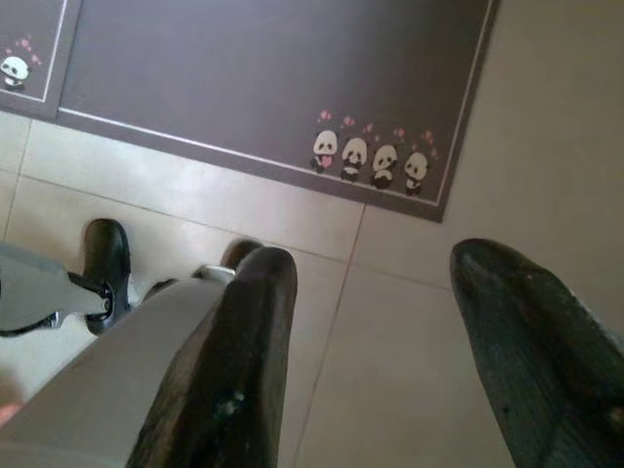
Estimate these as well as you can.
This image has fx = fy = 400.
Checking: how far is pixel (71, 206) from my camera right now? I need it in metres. In camera coordinates, pixel (71, 206) has a depth of 0.618 m.
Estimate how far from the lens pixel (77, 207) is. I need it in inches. Along the camera's viewing axis, pixel (77, 207) is 24.3 in out.
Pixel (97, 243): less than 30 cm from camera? No
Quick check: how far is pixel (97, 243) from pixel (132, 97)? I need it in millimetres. The distance from pixel (97, 243) to pixel (132, 97) is 227 mm.
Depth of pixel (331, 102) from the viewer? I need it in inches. The distance from the camera to pixel (331, 102) is 23.9 in.
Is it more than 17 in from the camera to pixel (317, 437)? Yes
